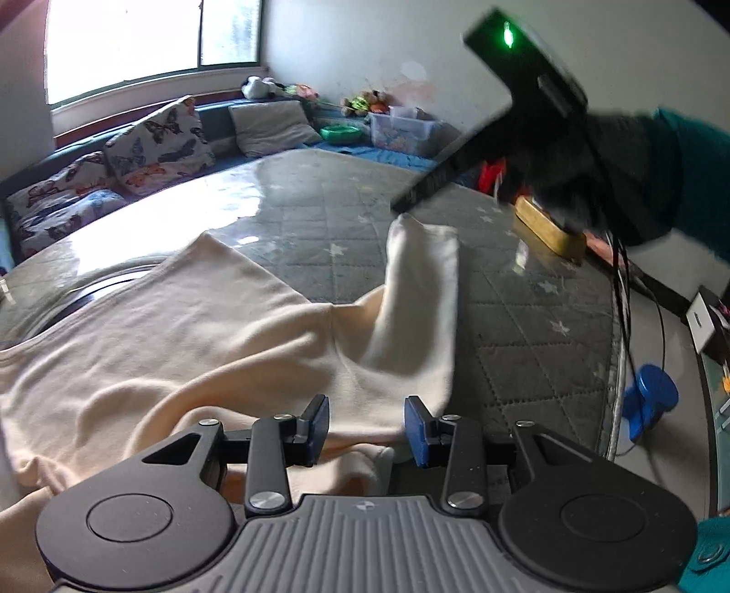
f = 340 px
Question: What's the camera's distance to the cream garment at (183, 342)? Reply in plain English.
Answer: Approximately 223 mm.

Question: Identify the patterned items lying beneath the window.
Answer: They are cushions with a colourful print on a pale background.

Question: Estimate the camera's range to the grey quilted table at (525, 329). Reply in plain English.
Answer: That's 262 mm.

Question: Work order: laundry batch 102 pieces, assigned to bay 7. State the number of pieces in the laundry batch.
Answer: 102 pieces

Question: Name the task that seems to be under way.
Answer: Folding or spreading out cloth

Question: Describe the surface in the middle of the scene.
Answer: It is a grey, quilted-looking surface with a pattern of small stars.

